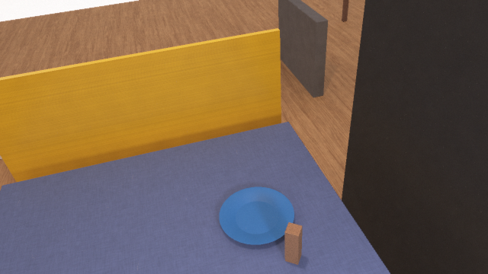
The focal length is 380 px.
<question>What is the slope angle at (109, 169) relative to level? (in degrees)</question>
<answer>Roughly 0 deg</answer>
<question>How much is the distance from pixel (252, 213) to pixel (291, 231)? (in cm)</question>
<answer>Roughly 20.9 centimetres</answer>
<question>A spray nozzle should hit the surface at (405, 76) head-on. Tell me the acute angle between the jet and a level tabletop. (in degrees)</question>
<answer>Roughly 0 deg</answer>
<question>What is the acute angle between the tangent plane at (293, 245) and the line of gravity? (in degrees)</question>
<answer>Roughly 0 deg</answer>
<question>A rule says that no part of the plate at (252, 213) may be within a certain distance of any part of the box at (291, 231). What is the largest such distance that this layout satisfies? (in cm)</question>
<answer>Roughly 3.4 centimetres</answer>
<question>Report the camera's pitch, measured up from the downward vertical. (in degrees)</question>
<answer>Roughly 53 deg</answer>
